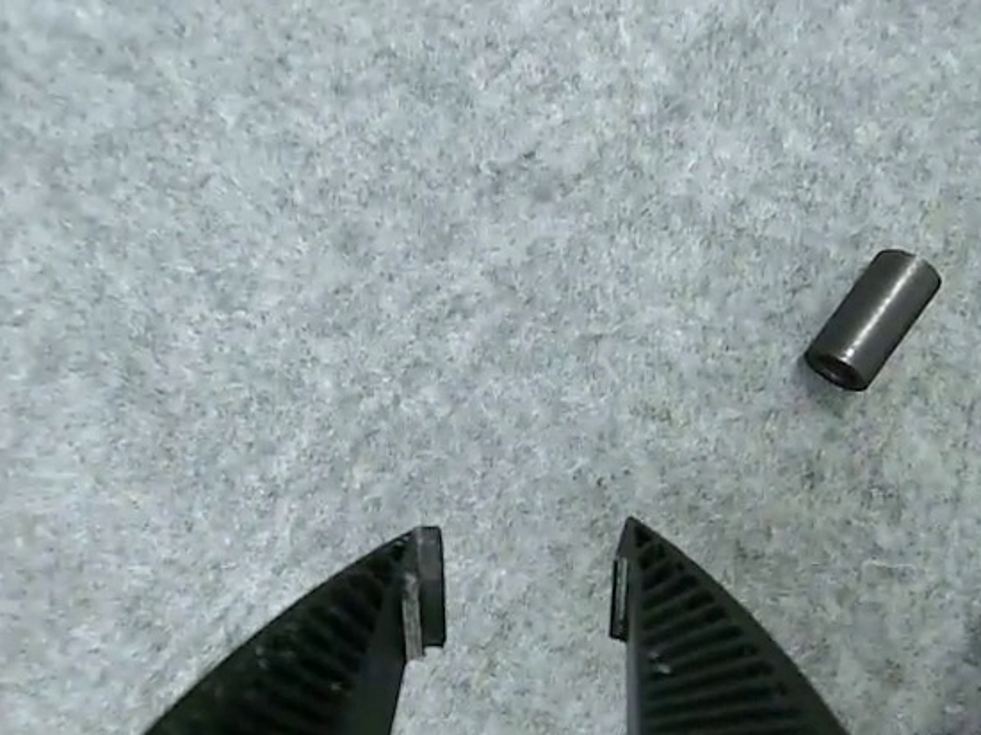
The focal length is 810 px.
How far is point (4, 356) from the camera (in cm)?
17.4
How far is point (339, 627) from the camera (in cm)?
10.8
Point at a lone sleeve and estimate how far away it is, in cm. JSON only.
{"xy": [873, 317], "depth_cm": 18.6}
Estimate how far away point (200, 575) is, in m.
0.182
